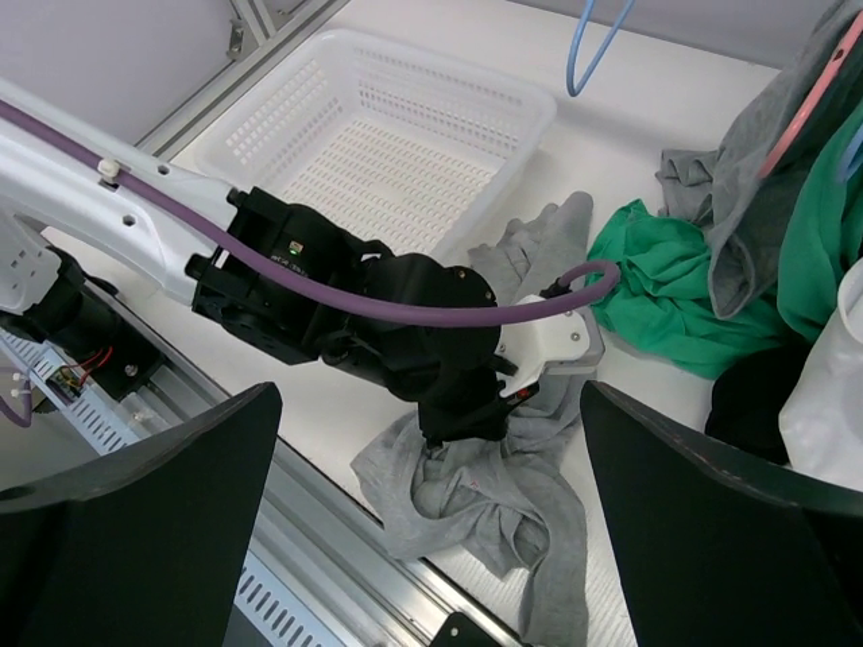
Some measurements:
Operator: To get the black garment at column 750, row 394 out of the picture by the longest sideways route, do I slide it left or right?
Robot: Left.
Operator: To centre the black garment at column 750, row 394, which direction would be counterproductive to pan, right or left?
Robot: Left.
